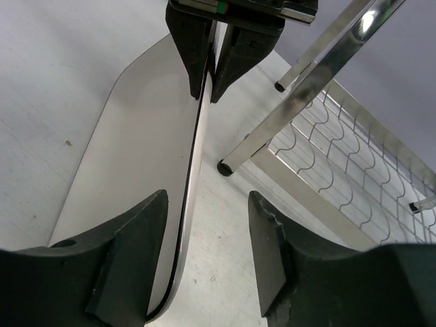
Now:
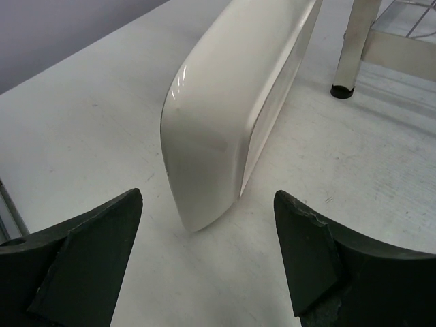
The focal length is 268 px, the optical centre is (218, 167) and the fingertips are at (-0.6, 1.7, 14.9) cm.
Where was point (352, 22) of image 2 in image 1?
[255, 133]
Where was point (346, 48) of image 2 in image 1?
[244, 143]
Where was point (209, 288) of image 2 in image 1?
out of view
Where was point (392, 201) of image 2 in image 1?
[252, 279]
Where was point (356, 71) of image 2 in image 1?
[243, 161]
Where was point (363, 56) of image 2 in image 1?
[252, 156]
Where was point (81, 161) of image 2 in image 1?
out of view
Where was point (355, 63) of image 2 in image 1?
[246, 157]
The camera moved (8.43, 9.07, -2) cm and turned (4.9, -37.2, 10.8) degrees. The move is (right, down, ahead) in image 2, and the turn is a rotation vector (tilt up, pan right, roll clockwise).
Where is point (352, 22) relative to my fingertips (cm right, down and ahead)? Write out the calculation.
Match in image 1: (255, 133)
Lens distortion: small
Corrected for the turn = (255, 133) rotated by (-4.9, 37.2, -10.8) degrees = (474, 119)
Parallax in x = 474 - 352 = 122 px
Pixels from centre = 474 - 218 = 256 px
Depth = (focal length * move right - pixels from centre * move ahead) / parallax = (268 * 8.43 - 256 * (-2)) / 122 = (2259.24 - (-512)) / 122 = 2771.24 / 122 = 22.7 cm
Right of the camera: about 11.6 cm
Down from the camera: about -12.5 cm
From the fingertips = (right, down, depth) - fingertips = (11.6, -12.5, 22.7) - (-0.6, 1.7, 14.9) = (12.2, -14.2, 7.8) cm
If I closed now, would that point be between the fingertips? no
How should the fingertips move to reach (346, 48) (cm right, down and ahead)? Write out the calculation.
Match in image 1: (244, 143)
Lens distortion: small
Corrected for the turn = (244, 143) rotated by (-4.9, 37.2, -10.8) degrees = (458, 136)
Parallax in x = 458 - 346 = 112 px
Pixels from centre = 458 - 218 = 240 px
Depth = (focal length * move right - pixels from centre * move ahead) / parallax = (268 * 8.43 - 240 * (-2)) / 112 = (2259.24 - (-480)) / 112 = 2739.24 / 112 = 24.5 cm
Right of the camera: about 11.9 cm
Down from the camera: about -11.0 cm
From the fingertips = (right, down, depth) - fingertips = (11.9, -11.0, 24.5) - (-0.6, 1.7, 14.9) = (12.5, -12.7, 9.6) cm
If I closed now, would that point be between the fingertips? no
